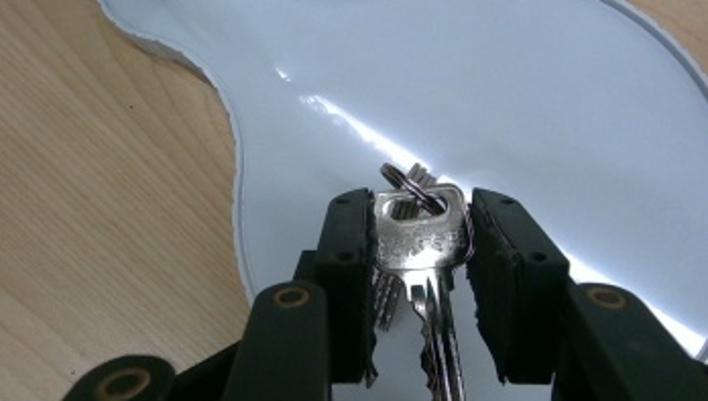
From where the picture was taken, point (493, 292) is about 8.5 centimeters away.
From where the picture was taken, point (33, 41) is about 18.9 centimeters away.
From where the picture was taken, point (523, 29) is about 14.9 centimeters away.
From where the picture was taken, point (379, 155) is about 14.9 centimeters away.
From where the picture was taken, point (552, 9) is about 14.9 centimeters away.
